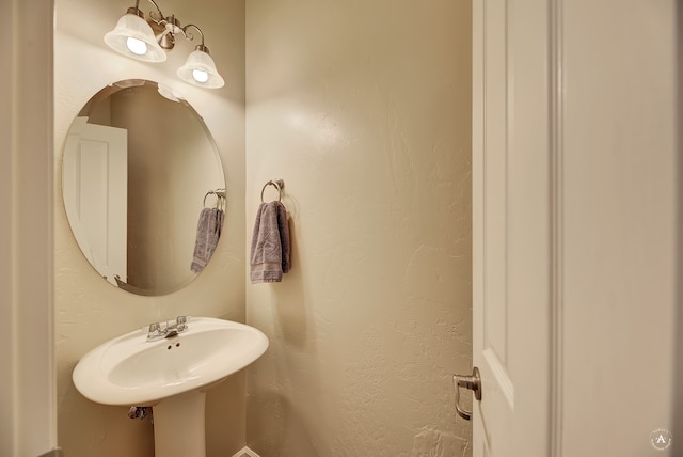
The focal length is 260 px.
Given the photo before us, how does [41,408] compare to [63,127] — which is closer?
[41,408]

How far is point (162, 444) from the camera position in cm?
99

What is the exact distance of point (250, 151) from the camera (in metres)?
1.46

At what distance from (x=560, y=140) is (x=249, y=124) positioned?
4.95ft

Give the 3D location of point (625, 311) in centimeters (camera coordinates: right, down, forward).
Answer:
(23, 7, 21)

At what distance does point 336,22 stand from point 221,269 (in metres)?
1.31

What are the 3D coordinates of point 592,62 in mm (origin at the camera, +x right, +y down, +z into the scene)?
(218, -144, 225)

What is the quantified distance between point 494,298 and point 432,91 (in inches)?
30.2

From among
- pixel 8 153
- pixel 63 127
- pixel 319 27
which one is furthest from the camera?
pixel 319 27

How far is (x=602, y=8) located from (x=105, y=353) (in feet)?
4.67

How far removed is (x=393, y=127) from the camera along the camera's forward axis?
1012mm

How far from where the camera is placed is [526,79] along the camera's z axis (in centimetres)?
32

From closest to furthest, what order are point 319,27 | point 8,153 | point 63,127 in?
point 8,153 < point 63,127 < point 319,27

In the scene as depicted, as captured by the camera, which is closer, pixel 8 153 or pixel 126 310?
pixel 8 153

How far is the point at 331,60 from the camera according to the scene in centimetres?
116

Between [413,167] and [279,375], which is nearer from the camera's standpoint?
[413,167]

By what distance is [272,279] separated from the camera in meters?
1.21

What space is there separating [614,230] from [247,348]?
46.7 inches

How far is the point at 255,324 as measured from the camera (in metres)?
1.45

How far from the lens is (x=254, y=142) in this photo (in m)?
1.45

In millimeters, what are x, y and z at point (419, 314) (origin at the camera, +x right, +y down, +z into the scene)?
(292, 319, 964)

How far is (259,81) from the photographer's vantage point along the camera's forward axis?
4.65 feet
